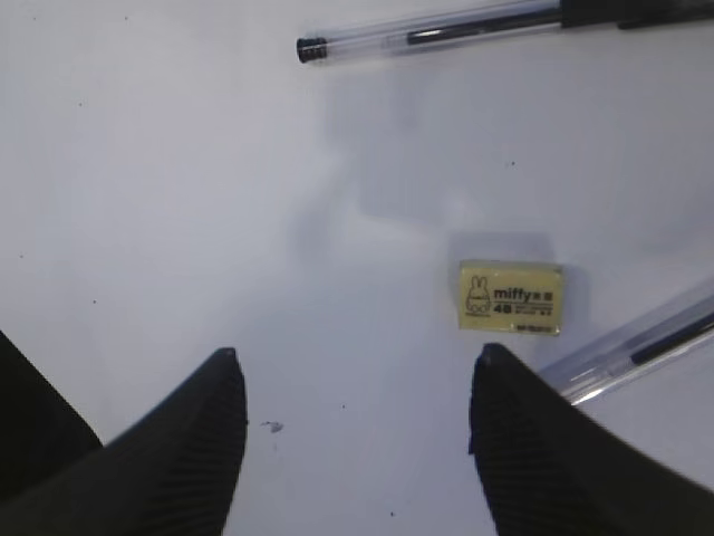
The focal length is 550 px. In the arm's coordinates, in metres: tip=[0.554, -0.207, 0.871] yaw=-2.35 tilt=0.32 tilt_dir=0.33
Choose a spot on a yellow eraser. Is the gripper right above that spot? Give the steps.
Yellow eraser: at (504, 296)
Going straight down, the gripper lands at: (413, 256)
Error right in the image ≈ 0.032 m
Error up in the image ≈ -0.007 m
Image right, in the arm's axes = (cos(yaw), sin(yaw)) = (cos(-2.35), sin(-2.35)) = (-0.703, -0.711)
Image up, in the arm's axes = (-sin(yaw), cos(yaw)) = (0.711, -0.703)
Move = error right × image right + error up × image up = 0.032 × (-0.703, -0.711) + (-0.007) × (0.711, -0.703) = (-0.027, -0.018) m
New position = tip + move = (0.554, -0.207) + (-0.027, -0.018) = (0.527, -0.225) m
Length of the move = √((-0.027)² + (-0.018)²) = 0.032 m
Lined up (within 0.02 m)? 0.032 ≥ 0.02, so no
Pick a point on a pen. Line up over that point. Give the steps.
Pen: at (466, 27)
Going straight down, the gripper lands at: (413, 256)
Error right in the image ≈ 0.014 m
Error up in the image ≈ 0.076 m
Image right, in the arm's axes = (cos(yaw), sin(yaw)) = (cos(-2.35), sin(-2.35)) = (-0.703, -0.711)
Image up, in the arm's axes = (-sin(yaw), cos(yaw)) = (0.711, -0.703)
Move = error right × image right + error up × image up = 0.014 × (-0.703, -0.711) + 0.076 × (0.711, -0.703) = (0.044, -0.063) m
New position = tip + move = (0.554, -0.207) + (0.044, -0.063) = (0.598, -0.270) m
Length of the move = √(0.044² + (-0.063)²) = 0.077 m
Lined up before the move (within 0.02 m)? 0.077 ≥ 0.02, so no
